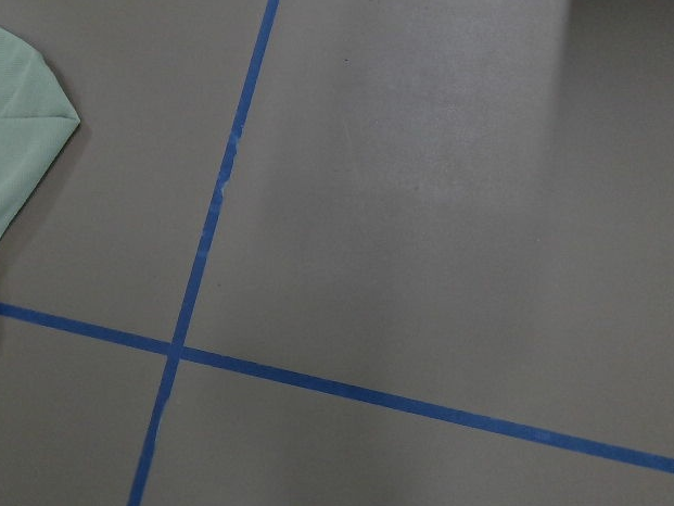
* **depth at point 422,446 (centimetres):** 37
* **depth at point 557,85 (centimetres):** 41
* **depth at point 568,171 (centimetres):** 39
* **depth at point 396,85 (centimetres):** 42
